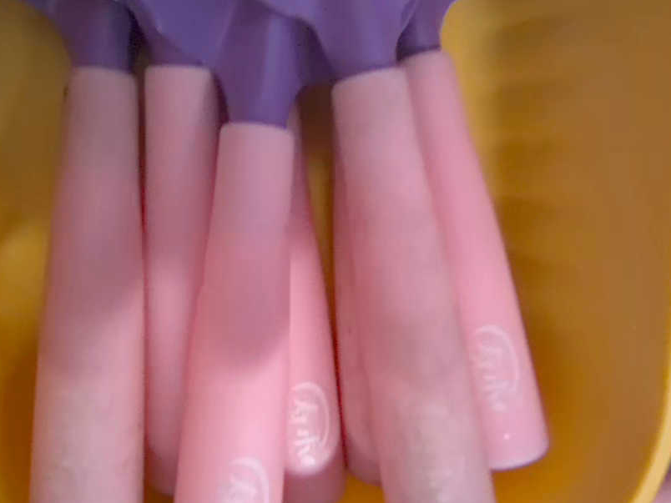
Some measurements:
### What distance separates pixel x=556, y=304 from the camera?
A) 7.2cm B) 15.8cm
B

### How far does pixel x=438, y=454 lie from the point of view of this shot?
A) 12.3cm B) 4.8cm C) 7.6cm D) 3.0cm
A

### need distance pixel x=556, y=304 to pixel x=113, y=217
A) 11.5cm B) 19.6cm C) 33.1cm
A

### Estimate the true distance between pixel x=27, y=249 and pixel x=160, y=359.
A) 2.5cm B) 9.4cm C) 18.4cm D) 4.8cm
D

### Work out how far pixel x=113, y=217 is from the camera's viewpoint.
A) 11.9cm B) 16.8cm C) 5.9cm D) 8.4cm
A

### hey which is further back, pixel x=50, y=435 or pixel x=27, y=249
A) pixel x=27, y=249 B) pixel x=50, y=435
A

